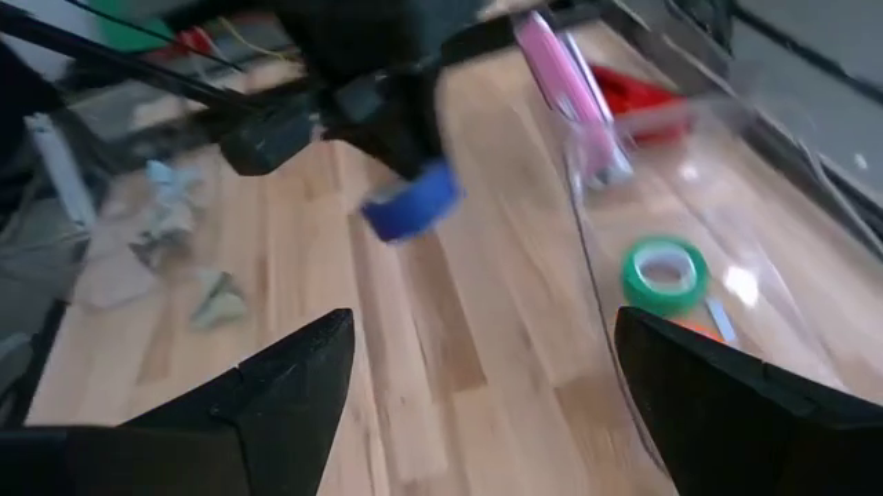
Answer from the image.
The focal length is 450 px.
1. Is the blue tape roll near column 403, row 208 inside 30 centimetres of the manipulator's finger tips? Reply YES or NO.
YES
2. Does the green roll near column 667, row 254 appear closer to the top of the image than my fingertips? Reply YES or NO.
YES.
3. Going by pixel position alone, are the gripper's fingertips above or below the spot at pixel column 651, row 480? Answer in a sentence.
The gripper's fingertips appear above the spot at pixel column 651, row 480 in the picture.
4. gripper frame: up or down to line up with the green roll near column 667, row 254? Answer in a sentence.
In the tool frame, the vertical direction toward the green roll near column 667, row 254 is down.
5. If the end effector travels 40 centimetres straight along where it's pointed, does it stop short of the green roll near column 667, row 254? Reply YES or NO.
NO
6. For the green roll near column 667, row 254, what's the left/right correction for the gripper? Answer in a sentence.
I need to move sideways to line up with the green roll near column 667, row 254, and the move is 16.1 centimetres right.
